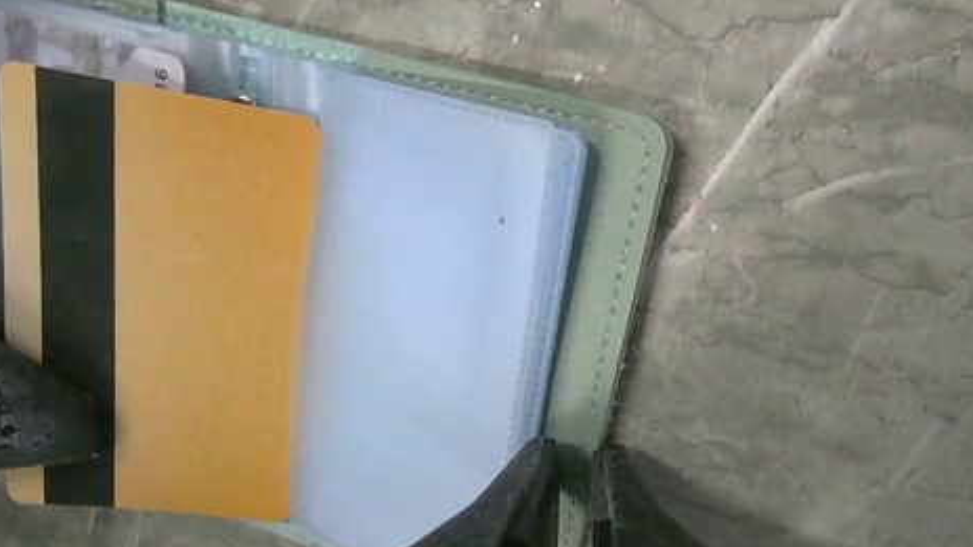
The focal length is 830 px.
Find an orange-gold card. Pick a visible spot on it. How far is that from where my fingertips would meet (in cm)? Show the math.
Where the fingertips would meet: pixel (589, 454), depth ~ 14.9 cm
Orange-gold card: pixel (160, 210), depth ~ 14.9 cm
Ahead = object depth - fingertip depth = 14.9 - 14.9 = 0.0 cm
Right of the fingertips ~ -7.8 cm
Down from the fingertips ~ -4.4 cm
Straight-line distance = sqrt(ahead**2 + right**2 + down**2) = sqrt(0.0**2 + (-7.8)**2 + (-4.4)**2) = 9.0 cm
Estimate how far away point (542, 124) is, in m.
0.133
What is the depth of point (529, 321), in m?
0.144
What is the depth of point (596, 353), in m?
0.146
